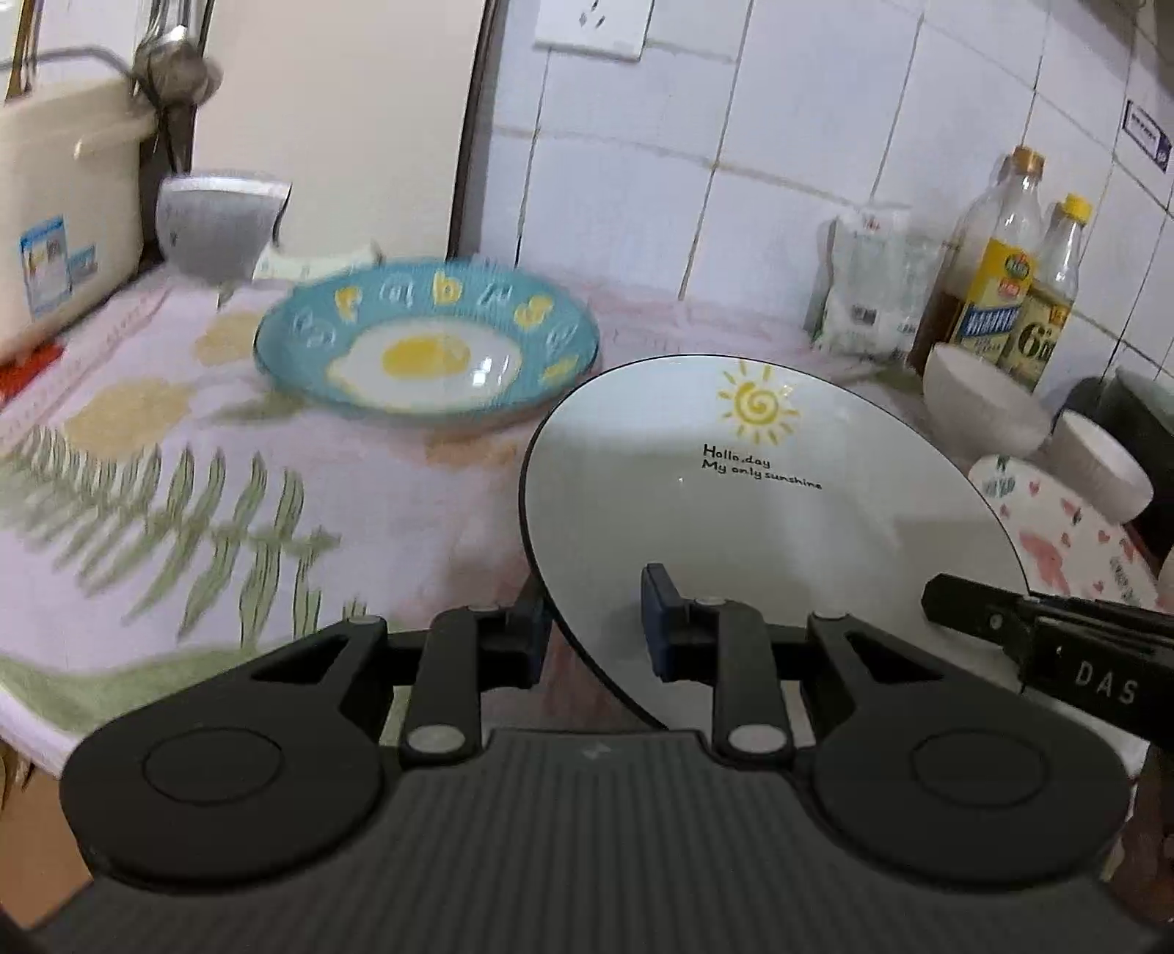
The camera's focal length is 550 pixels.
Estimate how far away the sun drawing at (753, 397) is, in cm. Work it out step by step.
Actual span ~ 3.6 cm
Endpoints: (736, 376), (783, 433)
Apparent span = sqrt((783 - 736)**2 + (433 - 376)**2) = 74 px
Depth = focal length * actual span / apparent span = 550 * 3.6 / 74 = 26.8 cm
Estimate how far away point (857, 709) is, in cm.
6.2
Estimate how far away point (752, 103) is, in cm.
37.4
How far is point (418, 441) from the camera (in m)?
0.265
